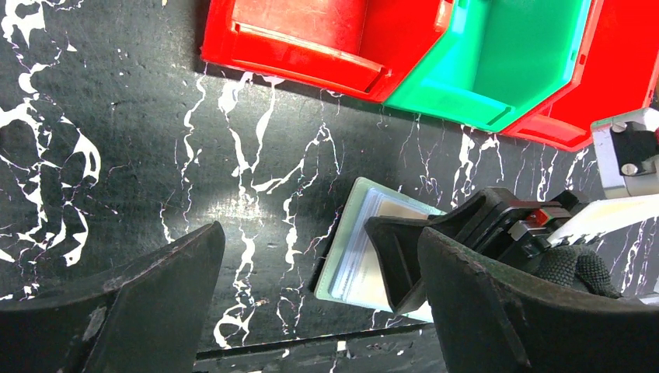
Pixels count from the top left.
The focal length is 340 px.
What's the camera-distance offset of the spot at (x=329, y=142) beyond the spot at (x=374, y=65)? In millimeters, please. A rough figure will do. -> about 49 millimetres
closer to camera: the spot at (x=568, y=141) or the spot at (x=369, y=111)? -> the spot at (x=369, y=111)
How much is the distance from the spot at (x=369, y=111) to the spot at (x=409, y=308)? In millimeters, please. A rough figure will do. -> about 146 millimetres
